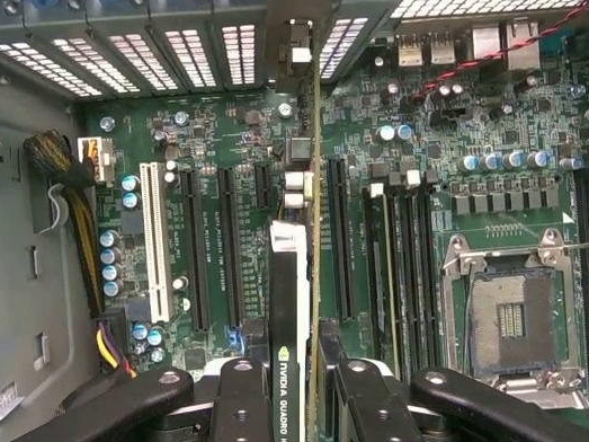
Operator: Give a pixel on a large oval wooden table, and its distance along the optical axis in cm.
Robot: Not in frame
Operator: Do you have the CPU socket in sight?
Robot: Yes
